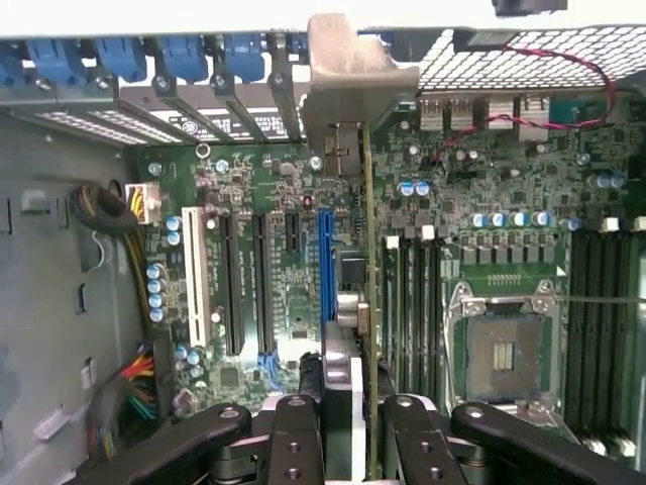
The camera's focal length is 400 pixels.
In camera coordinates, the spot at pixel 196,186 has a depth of 24.1cm.
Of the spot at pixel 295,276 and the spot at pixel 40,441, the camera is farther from the spot at pixel 295,276.
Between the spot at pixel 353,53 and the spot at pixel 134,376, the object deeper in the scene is the spot at pixel 134,376.
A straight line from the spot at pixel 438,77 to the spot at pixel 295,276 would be 14.1cm long.
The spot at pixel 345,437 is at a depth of 11.2cm.
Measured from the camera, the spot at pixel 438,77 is 18.8cm away.
